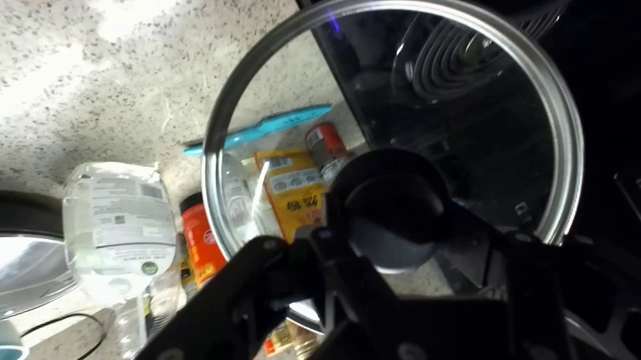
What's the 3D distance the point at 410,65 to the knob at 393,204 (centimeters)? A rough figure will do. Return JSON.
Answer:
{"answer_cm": 30}
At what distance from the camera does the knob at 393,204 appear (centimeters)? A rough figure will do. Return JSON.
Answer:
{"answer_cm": 15}
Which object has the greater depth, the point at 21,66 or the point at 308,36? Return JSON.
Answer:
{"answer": "point at 308,36"}
